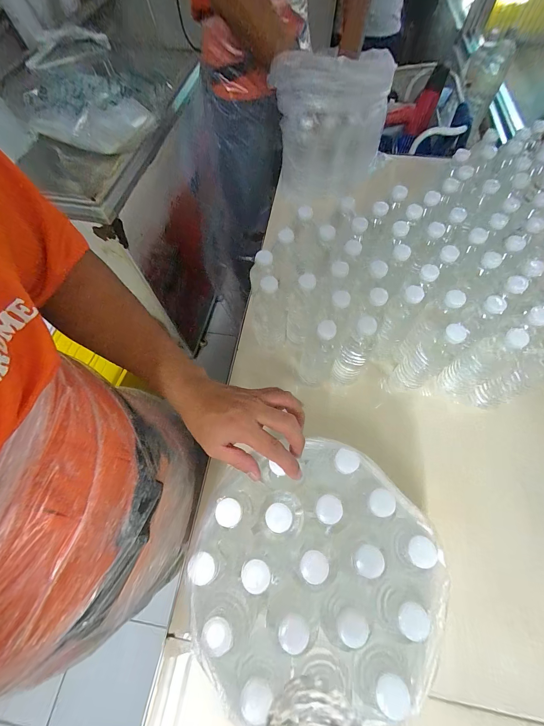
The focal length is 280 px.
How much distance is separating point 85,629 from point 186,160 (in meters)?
1.32

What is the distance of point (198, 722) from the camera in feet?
1.02

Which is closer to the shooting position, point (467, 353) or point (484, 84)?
point (467, 353)

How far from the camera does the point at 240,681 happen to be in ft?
0.81

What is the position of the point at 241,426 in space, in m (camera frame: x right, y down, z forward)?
(-0.032, 0.067, 0.294)

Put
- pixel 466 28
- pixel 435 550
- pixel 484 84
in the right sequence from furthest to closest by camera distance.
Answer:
pixel 466 28 → pixel 484 84 → pixel 435 550

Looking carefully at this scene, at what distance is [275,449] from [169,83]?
3.452 ft

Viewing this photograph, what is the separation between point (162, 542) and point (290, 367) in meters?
0.37

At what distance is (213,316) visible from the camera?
5.071 ft

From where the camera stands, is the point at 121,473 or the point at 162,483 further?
the point at 162,483

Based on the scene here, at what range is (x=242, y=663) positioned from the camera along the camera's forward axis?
0.26 metres

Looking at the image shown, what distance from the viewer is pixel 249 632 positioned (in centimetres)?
27.6

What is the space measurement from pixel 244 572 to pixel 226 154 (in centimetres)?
114.4

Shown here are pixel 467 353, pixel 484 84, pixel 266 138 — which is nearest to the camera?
pixel 467 353

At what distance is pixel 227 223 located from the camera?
1.24 metres

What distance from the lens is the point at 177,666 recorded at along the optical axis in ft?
1.19

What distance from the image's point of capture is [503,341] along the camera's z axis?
392 mm

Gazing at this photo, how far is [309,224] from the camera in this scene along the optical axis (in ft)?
1.69

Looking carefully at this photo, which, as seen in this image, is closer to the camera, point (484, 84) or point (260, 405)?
point (260, 405)

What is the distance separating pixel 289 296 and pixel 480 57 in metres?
1.29

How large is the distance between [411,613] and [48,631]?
0.30 meters

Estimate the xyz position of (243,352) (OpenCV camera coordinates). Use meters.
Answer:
(-0.061, -0.022, 0.609)

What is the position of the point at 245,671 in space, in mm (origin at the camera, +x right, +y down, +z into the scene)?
(-24, 278, 253)
